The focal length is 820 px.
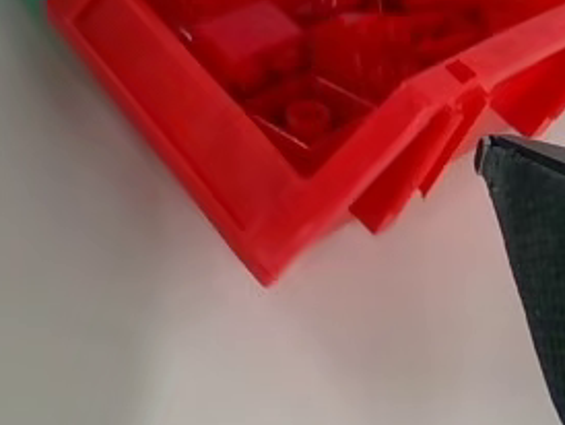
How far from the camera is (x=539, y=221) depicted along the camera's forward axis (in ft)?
0.315

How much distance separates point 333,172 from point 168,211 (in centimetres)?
7.5

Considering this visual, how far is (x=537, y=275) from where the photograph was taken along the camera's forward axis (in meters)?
0.097

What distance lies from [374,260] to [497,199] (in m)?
0.180

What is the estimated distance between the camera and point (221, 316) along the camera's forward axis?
0.839 feet

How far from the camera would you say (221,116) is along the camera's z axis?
232mm

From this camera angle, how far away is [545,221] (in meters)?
0.094

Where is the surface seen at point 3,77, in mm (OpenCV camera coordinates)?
(-94, -45, 266)

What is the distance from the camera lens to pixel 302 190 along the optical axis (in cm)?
22.0

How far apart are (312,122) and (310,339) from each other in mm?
68

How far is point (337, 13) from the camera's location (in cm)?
29.6

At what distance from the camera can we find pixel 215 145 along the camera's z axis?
0.766 feet

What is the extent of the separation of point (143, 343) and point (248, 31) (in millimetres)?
99

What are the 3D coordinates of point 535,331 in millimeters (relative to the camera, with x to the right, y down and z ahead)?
(28, 13, 98)

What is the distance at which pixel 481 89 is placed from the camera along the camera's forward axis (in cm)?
22.4

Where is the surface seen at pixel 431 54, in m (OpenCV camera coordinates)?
(0.051, -0.054, 0.282)
